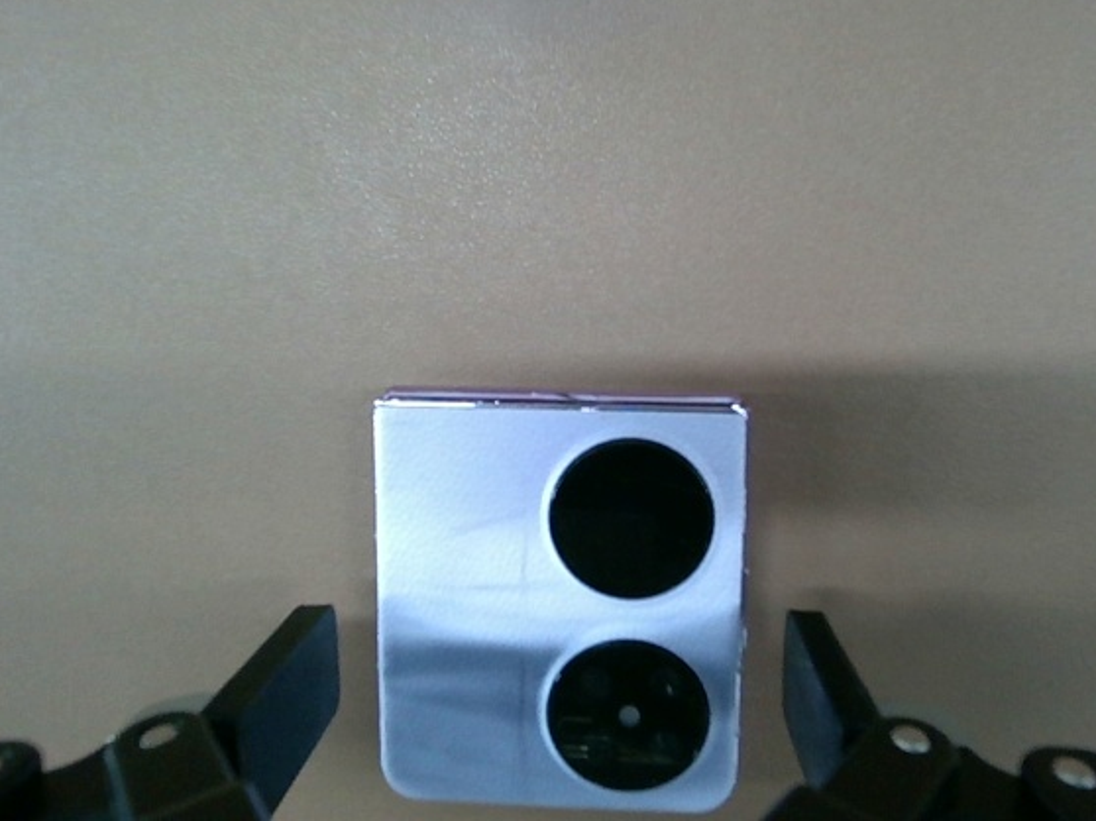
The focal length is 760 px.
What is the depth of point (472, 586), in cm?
15.1
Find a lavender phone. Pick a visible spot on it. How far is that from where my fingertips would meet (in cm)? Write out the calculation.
Where the fingertips would meet: pixel (567, 629), depth ≈ 16.4 cm
Lavender phone: pixel (556, 596), depth ≈ 15.0 cm
Ahead = object depth - fingertip depth = 15.0 - 16.4 = -1.4 cm
Right of the fingertips ≈ -0.1 cm
Down from the fingertips ≈ -1.2 cm
Distance = √(ahead² + right² + down²) = √((-1.4)² + (-0.1)² + (-1.2)²) = 1.8 cm
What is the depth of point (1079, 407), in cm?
16.0
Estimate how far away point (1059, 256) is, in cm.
15.8
